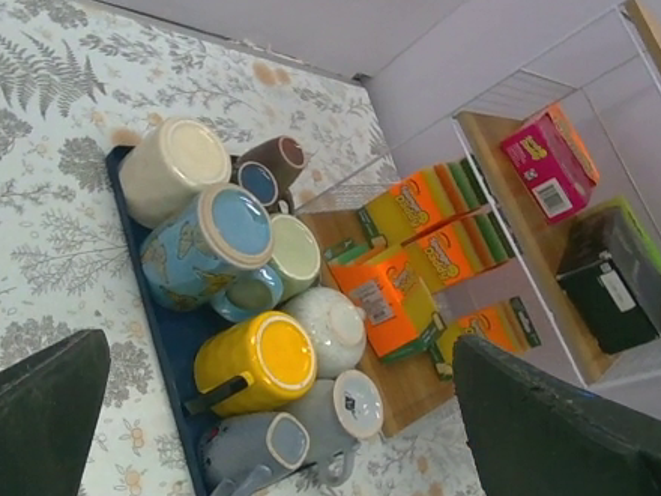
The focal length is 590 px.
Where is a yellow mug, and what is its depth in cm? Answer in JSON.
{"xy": [257, 365], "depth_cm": 50.4}
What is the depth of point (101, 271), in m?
0.54
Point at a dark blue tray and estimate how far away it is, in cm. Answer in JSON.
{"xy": [181, 334], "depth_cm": 56.6}
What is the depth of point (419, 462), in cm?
72.9
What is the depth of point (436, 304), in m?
0.79
